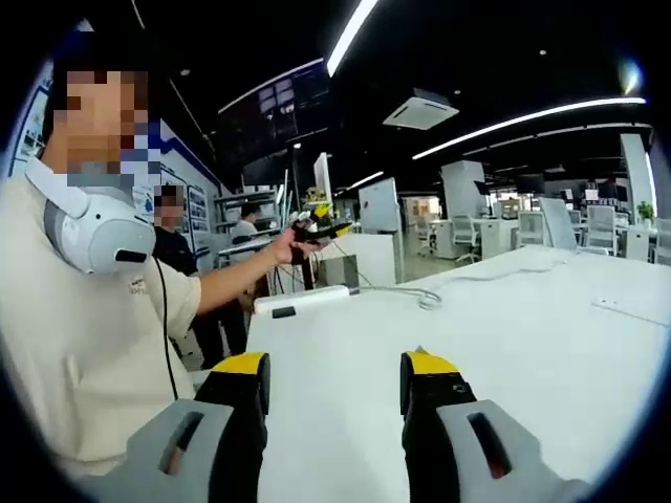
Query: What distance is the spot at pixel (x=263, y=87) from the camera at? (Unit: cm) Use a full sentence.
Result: Along the camera's viewing axis, the spot at pixel (x=263, y=87) is 72.1 cm out.
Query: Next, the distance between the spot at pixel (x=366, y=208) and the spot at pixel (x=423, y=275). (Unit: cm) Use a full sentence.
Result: The segment joining the spot at pixel (x=366, y=208) and the spot at pixel (x=423, y=275) has a length of 133.8 cm.
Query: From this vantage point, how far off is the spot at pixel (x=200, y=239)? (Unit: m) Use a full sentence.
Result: The spot at pixel (x=200, y=239) is at a depth of 3.284 m.
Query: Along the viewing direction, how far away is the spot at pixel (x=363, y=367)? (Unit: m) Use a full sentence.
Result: Looking through the camera, the spot at pixel (x=363, y=367) is about 0.240 m away.
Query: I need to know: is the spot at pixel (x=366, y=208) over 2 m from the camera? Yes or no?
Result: Yes
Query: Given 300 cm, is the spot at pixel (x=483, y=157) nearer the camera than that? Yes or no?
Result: No
